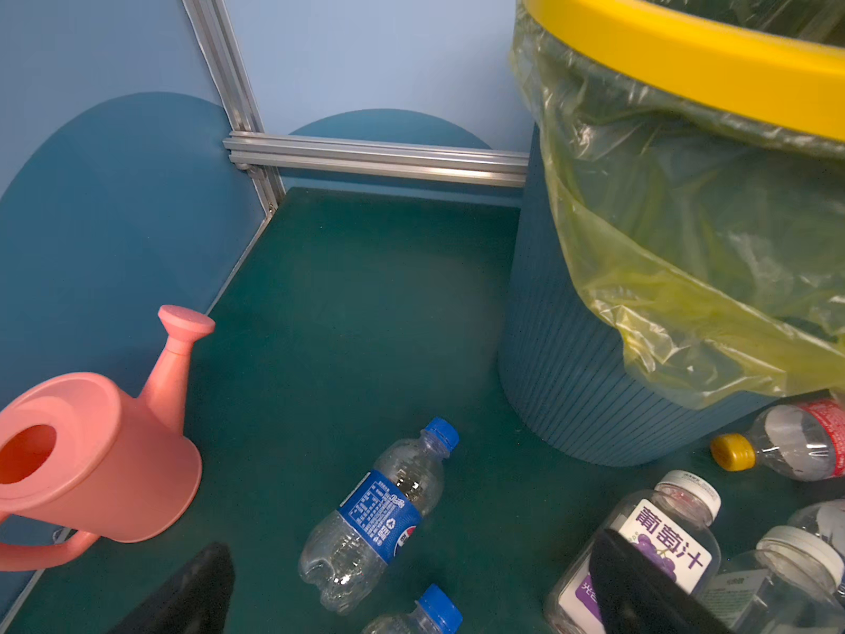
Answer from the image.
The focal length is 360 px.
Quick one: lateral offset from the jaws to the pink watering can @ 83,458?
Answer: 0.206 m left
remaining gripper advance to the pink watering can @ 83,458?
Answer: 0.118 m
In this wrist-cam shot, is the blue-capped bottle @ 357,538 on the left or the right side of the fingers?
Answer: left
How far past the fingertips, in the pointing direction, is the blue-capped bottle @ 357,538?
Answer: 0.113 m
